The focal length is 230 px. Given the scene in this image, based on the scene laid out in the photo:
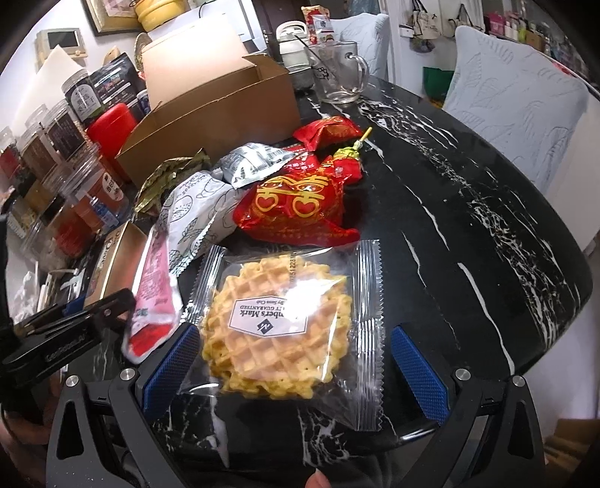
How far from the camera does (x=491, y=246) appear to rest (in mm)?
133

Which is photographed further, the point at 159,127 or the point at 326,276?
the point at 159,127

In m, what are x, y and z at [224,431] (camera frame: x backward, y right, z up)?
(-0.107, -0.044, -0.108)

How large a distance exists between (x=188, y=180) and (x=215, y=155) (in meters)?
0.104

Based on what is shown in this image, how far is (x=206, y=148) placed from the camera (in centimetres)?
25.2

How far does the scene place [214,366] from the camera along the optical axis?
0.359 feet

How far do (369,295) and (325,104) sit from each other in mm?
354

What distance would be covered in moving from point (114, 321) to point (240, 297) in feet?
0.424

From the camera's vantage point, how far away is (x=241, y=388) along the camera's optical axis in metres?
0.100

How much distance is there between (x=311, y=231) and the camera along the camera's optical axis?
0.154 m

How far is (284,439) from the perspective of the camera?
10.0 centimetres

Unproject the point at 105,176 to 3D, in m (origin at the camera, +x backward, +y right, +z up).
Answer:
(-0.243, -0.286, 0.118)

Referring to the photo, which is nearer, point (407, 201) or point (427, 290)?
point (427, 290)

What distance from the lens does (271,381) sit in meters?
0.099

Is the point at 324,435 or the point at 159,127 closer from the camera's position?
the point at 324,435

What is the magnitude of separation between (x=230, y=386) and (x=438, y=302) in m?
0.132

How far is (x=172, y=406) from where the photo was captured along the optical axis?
0.120m

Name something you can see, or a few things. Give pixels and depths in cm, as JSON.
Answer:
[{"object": "marble table", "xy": [468, 195], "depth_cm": 16.4}, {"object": "waffle pack", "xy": [285, 323], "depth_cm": 11.0}]
